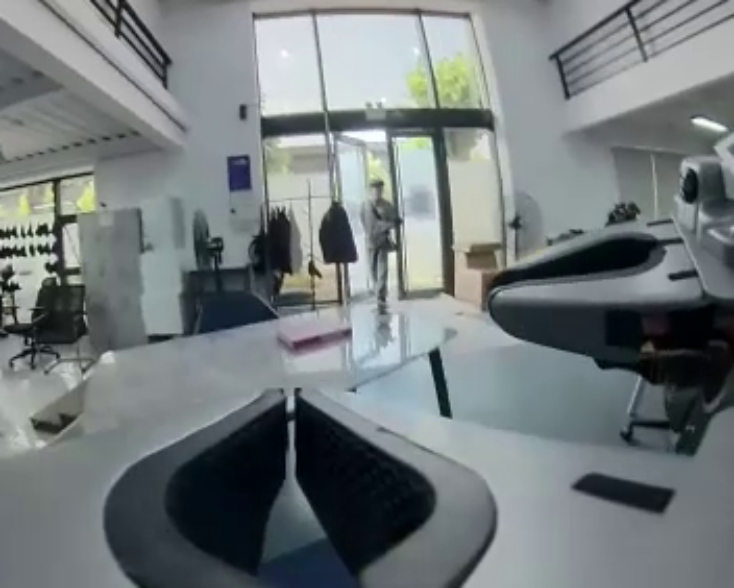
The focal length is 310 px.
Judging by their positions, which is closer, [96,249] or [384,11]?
[96,249]

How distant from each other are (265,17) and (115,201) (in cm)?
354.8

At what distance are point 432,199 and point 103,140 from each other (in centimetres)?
483.3

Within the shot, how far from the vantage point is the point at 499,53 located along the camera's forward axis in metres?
4.093

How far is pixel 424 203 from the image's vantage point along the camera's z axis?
4.592m

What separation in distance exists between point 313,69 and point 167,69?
2112mm

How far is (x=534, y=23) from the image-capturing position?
4.087 meters

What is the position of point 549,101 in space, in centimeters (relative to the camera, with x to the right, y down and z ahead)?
(309.7, -289.8, 438.7)

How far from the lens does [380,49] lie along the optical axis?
154.96 inches

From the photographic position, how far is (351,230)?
3.857 m

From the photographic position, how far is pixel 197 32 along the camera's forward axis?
3.031 metres

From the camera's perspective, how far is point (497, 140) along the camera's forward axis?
178.11 inches

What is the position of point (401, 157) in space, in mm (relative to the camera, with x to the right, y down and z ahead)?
(560, -1949, 4380)

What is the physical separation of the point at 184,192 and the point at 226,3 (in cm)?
296.9

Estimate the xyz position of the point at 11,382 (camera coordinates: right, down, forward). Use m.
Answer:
(-3.642, 1.192, 2.060)

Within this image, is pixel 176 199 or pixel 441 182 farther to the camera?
pixel 441 182

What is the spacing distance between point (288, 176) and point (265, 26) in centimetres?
239.4

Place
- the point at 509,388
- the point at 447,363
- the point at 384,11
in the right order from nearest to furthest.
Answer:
the point at 509,388 → the point at 447,363 → the point at 384,11

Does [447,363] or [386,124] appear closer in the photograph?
[447,363]

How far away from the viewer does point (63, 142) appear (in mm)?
2641

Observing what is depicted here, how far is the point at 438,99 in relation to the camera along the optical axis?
4.300m

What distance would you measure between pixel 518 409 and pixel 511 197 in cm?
349.9

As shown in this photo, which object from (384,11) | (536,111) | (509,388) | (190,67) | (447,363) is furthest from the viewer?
(536,111)
